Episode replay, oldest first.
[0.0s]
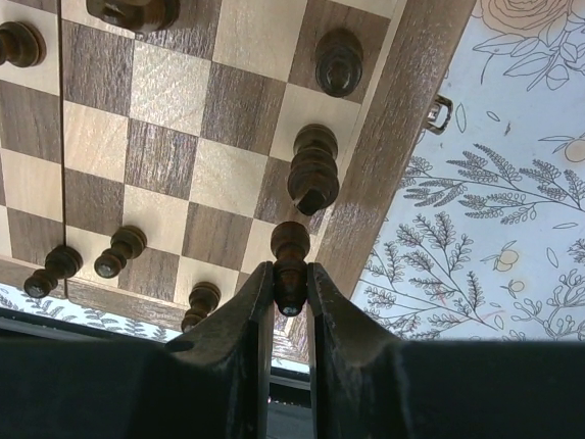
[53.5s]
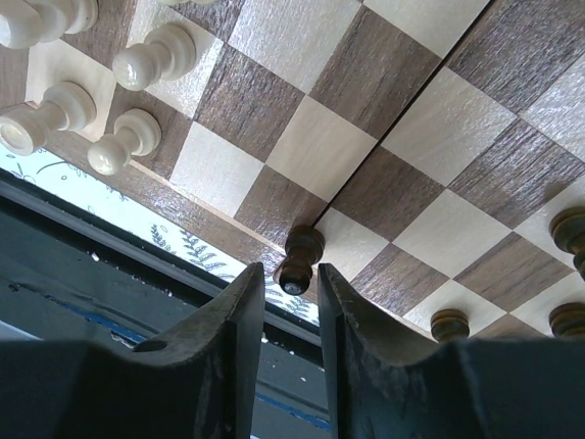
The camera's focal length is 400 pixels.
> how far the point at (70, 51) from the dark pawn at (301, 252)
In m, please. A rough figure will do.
The distance separating the point at (70, 51) and the dark pawn at (301, 252) is roughly 0.11 m.
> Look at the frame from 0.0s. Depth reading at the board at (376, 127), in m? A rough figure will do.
From the lens, the board at (376, 127) is about 0.16 m away.
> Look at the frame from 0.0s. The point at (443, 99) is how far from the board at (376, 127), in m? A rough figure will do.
The board at (376, 127) and the point at (443, 99) sit about 0.03 m from each other.
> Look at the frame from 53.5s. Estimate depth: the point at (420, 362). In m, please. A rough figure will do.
Measured from the camera, the point at (420, 362) is 0.04 m away.
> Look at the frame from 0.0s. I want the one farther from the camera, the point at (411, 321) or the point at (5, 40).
Comparing the point at (5, 40) and the point at (411, 321), the more distant object is the point at (411, 321).
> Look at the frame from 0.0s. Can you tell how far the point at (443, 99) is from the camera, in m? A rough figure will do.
The camera depth at the point at (443, 99) is 0.16 m.
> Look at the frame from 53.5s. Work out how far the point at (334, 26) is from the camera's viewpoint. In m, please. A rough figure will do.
Measured from the camera, the point at (334, 26) is 0.12 m away.
